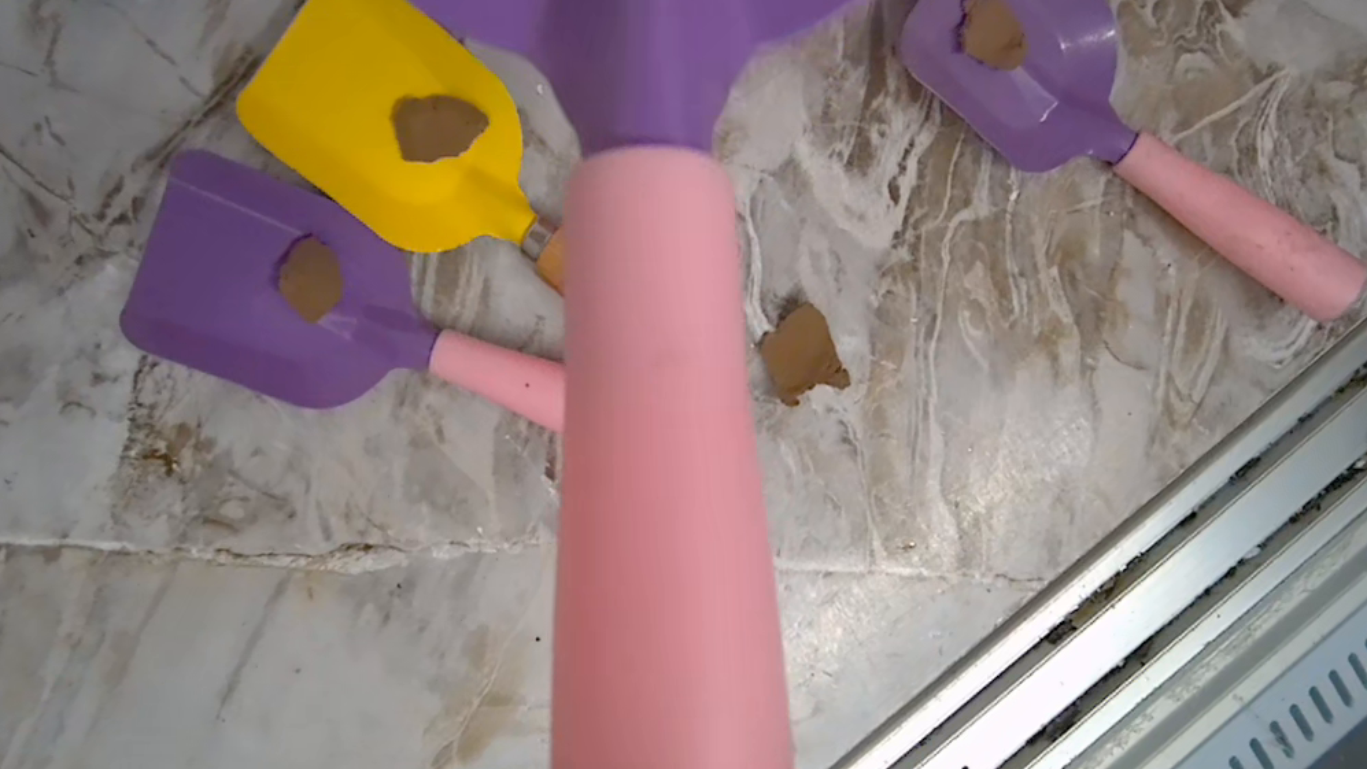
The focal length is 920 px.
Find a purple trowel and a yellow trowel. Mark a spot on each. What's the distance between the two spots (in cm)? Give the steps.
Purple trowel: pixel (213, 317), depth ≈ 31.7 cm
Yellow trowel: pixel (368, 100), depth ≈ 32.3 cm
Difference in the image plane ≈ 8.8 cm
Depth difference = 32.3 − 31.7 = 0.6 cm
Total distance = √(difference in the image plane² + depth difference²) = √(8.8² + 0.6²) = 8.8 cm
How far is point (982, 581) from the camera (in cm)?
37.3
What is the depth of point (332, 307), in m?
0.33
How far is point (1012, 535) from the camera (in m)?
0.37
